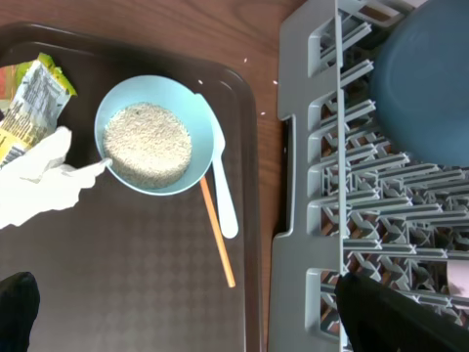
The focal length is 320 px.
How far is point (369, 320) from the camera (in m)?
0.081
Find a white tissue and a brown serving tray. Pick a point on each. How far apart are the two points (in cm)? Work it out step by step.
White tissue: at (38, 187), depth: about 27.1 cm
Brown serving tray: at (119, 253), depth: about 31.6 cm
Difference across the image: about 9.0 cm
Depth difference = 31.6 - 27.1 = 4.5 cm
Total distance = sqrt(difference across the image^2 + depth difference^2) = sqrt(9.0^2 + 4.5^2) = 10.1 cm
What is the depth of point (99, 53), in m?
0.347
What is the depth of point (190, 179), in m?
0.327
